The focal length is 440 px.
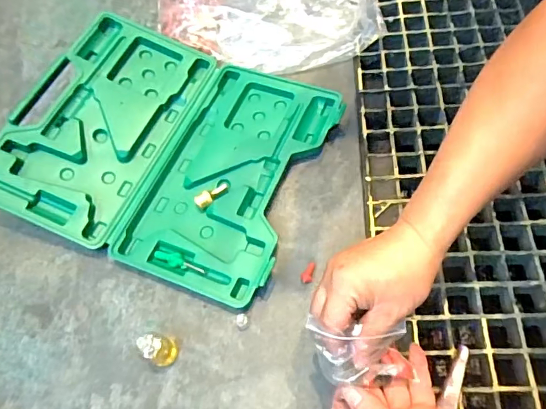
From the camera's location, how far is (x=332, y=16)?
0.729 metres

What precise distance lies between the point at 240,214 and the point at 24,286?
29.2 cm

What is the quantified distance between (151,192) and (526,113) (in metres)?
0.473

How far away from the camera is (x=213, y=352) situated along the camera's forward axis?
51.3 centimetres

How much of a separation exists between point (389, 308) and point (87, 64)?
0.564m

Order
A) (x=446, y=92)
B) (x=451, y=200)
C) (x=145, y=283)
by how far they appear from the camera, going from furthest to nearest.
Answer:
(x=446, y=92) → (x=145, y=283) → (x=451, y=200)

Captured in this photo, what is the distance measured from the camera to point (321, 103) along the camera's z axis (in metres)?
0.636

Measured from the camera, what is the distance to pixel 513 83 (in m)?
0.312

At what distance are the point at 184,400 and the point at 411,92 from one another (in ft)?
1.684

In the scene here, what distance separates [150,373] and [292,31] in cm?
54.2

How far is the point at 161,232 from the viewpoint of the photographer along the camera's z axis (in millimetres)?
586

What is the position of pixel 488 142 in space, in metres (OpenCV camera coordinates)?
(0.161, -0.047, 0.317)

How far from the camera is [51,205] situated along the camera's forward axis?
59.1 cm

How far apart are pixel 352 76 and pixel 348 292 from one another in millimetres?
450

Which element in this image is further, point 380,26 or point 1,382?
point 380,26

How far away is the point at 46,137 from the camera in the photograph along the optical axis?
2.035ft

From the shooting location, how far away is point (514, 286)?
1.613ft

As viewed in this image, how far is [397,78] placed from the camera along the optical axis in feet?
2.181

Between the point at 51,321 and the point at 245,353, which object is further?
the point at 51,321

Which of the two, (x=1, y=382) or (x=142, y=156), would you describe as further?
(x=142, y=156)

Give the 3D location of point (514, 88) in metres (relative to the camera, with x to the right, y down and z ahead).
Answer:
(0.177, -0.085, 0.309)

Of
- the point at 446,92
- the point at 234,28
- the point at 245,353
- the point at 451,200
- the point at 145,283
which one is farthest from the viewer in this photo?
the point at 234,28

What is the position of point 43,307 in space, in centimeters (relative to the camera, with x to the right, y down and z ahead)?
(-28.5, 12.9, 57.6)
